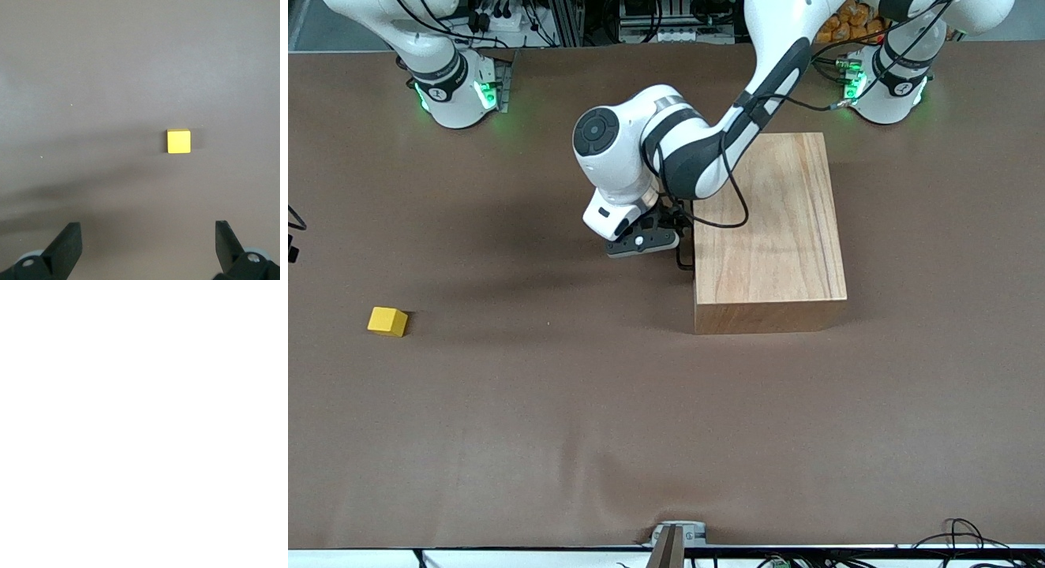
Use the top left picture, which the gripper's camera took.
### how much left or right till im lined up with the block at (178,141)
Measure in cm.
Right 4.9 cm

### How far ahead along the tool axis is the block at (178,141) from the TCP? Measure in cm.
35.4 cm

